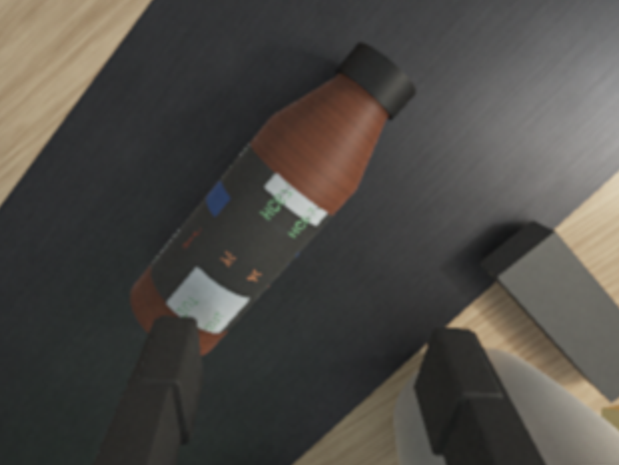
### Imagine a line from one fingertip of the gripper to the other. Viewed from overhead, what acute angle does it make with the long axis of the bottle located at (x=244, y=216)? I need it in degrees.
52

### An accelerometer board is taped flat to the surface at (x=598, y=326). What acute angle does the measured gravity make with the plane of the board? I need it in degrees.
90

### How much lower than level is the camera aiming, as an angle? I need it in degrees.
71

